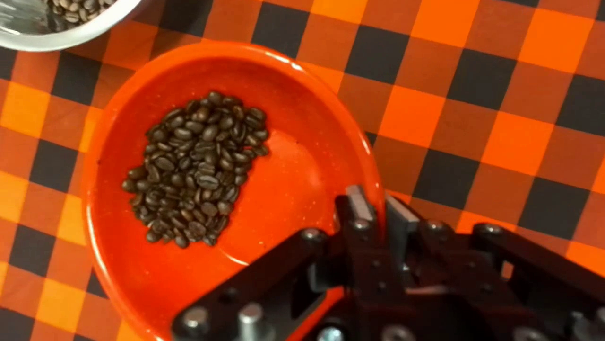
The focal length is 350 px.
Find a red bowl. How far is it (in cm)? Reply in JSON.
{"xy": [156, 276], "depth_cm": 19.5}
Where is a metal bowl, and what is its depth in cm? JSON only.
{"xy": [36, 43], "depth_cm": 22.5}
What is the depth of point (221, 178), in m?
0.207
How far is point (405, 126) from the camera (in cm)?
27.3
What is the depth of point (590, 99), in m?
0.257
